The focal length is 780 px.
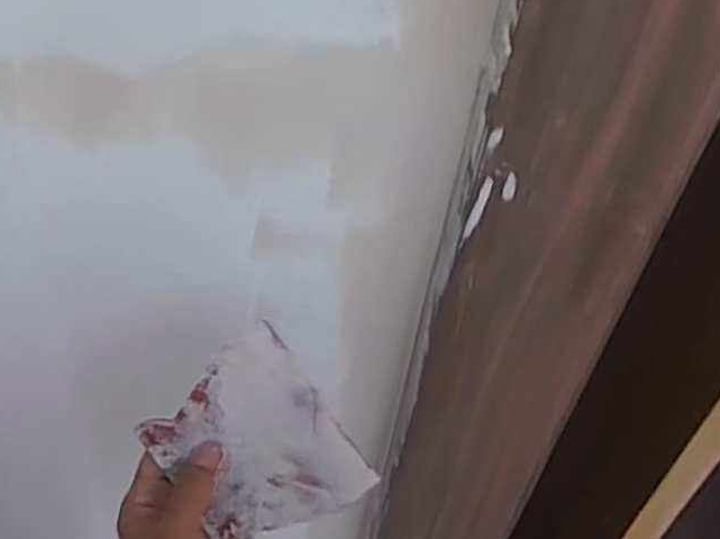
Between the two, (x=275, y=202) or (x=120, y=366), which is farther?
(x=120, y=366)

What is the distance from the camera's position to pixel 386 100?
47.1 centimetres

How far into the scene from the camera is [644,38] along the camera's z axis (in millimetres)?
435

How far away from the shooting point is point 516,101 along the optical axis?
0.434 meters

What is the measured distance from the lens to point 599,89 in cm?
45.1

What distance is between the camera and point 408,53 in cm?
44.9

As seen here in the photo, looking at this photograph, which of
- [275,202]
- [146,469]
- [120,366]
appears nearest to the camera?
[146,469]

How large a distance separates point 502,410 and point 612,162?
0.262 m

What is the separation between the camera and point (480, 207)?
0.480m

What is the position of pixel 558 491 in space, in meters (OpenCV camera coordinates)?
(0.238, 0.267, 0.950)

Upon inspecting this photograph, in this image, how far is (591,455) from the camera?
907mm

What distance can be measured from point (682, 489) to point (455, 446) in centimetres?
19.5

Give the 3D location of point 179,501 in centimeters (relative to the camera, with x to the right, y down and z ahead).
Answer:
(-10.6, 13.6, 44.9)

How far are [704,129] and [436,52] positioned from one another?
7.11 inches

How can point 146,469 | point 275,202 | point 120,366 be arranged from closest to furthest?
point 146,469
point 275,202
point 120,366

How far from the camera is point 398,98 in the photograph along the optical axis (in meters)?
0.470

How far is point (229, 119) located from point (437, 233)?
6.36 inches

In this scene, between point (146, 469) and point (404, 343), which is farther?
point (404, 343)

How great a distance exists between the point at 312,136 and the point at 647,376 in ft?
1.661

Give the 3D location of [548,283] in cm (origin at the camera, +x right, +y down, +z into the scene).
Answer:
(13.3, 1.0, 56.3)

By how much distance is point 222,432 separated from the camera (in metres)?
0.481

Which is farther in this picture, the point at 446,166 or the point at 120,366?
the point at 120,366

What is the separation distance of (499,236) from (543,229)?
3.3cm
